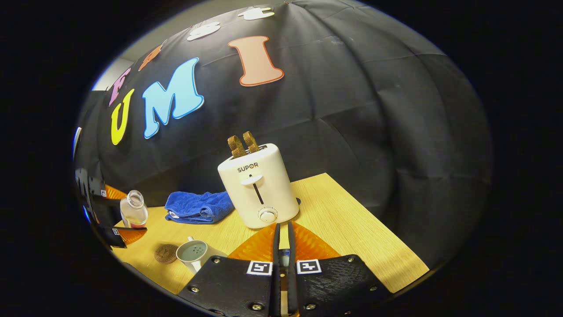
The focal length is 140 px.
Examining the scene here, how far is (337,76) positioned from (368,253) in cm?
53.4

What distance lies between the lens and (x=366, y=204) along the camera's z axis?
0.43m

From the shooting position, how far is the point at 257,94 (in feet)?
1.40

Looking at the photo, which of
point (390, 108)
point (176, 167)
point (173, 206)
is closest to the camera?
point (390, 108)

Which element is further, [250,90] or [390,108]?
[250,90]

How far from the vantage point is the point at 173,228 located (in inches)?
11.09

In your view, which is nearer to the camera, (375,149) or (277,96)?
(375,149)

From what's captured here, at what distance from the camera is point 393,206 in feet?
1.18

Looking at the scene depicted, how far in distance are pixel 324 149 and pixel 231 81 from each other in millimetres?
439

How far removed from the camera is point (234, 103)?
42.1 centimetres

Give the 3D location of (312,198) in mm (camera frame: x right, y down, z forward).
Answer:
(76, 102, 331)

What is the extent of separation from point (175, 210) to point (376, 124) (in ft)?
2.38

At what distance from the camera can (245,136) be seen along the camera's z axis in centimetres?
31.2

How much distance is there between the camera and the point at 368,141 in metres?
0.38

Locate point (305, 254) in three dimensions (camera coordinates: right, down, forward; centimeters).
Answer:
(1.6, 7.0, 7.5)

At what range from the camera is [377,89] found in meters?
0.28

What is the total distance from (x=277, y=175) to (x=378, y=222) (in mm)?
200
